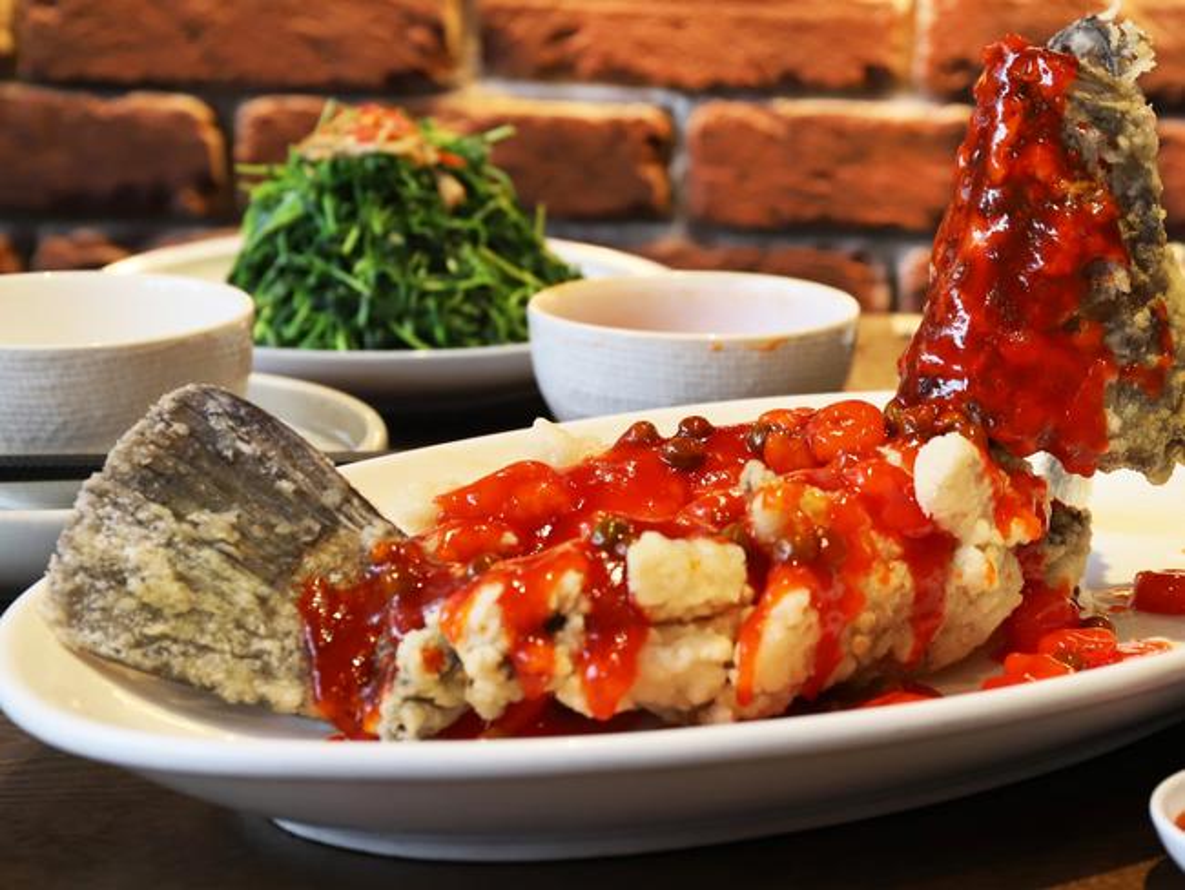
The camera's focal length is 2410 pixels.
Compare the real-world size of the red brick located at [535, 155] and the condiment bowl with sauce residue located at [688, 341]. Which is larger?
the red brick
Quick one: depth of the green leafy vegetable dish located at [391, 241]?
96.0 cm
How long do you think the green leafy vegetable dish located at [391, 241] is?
13.6 cm
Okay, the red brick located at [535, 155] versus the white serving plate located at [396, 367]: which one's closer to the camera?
the white serving plate
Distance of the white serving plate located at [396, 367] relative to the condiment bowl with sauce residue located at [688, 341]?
11.9 cm
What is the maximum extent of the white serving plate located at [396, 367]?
20.5 cm
